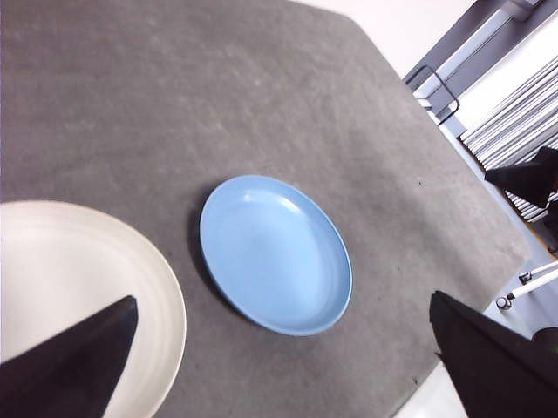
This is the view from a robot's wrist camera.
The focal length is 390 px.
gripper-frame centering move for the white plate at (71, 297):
Left: 175 millimeters; down: 109 millimeters.
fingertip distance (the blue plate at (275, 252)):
339 millimeters.
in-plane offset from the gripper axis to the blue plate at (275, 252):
Left: 13 millimeters; down: 138 millimeters.
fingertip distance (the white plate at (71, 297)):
268 millimeters.
